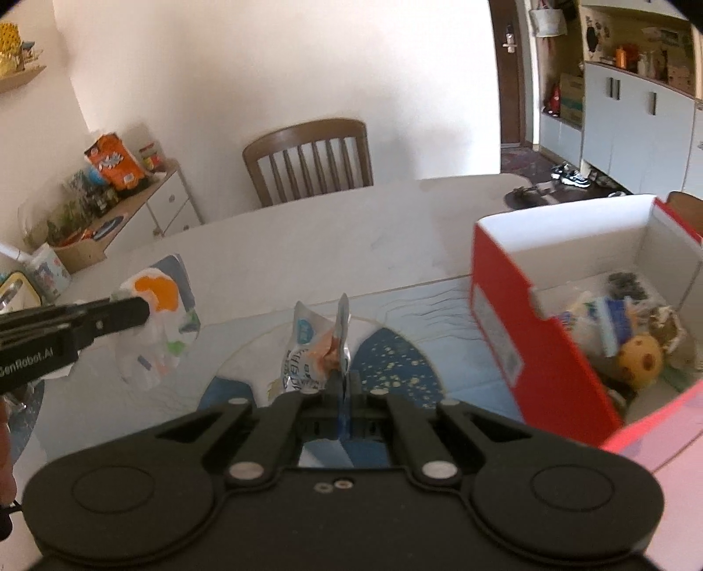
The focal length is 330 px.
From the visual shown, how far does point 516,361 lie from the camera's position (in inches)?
9.21

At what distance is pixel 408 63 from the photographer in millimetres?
910

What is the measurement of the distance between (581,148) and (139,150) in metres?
2.76

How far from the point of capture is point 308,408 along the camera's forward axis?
94 mm

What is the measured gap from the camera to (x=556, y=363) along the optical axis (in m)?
0.17

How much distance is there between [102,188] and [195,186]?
1.290 ft

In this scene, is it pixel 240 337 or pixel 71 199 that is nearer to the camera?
pixel 240 337

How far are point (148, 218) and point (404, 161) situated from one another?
94.2cm

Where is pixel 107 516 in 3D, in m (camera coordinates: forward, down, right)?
(0.033, 0.035, -0.038)

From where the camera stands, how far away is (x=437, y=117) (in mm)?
1053

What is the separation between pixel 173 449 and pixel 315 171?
122.3cm

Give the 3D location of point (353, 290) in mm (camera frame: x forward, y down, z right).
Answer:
(390, -13, 10)

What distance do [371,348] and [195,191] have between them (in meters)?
1.18

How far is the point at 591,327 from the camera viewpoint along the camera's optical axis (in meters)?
0.23

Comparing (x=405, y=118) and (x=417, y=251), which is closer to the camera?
(x=417, y=251)

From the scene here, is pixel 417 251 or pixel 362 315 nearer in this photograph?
pixel 362 315

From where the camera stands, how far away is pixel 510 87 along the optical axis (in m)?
2.17

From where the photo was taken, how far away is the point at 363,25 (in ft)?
2.65

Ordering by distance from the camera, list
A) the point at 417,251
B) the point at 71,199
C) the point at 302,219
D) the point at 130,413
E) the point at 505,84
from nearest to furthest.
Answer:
the point at 130,413, the point at 417,251, the point at 302,219, the point at 71,199, the point at 505,84

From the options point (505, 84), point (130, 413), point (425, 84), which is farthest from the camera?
point (505, 84)

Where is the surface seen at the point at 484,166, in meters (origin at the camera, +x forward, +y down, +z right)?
(1.188, -0.556, 0.580)

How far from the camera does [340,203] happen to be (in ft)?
1.84

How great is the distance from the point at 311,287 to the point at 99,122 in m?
1.27
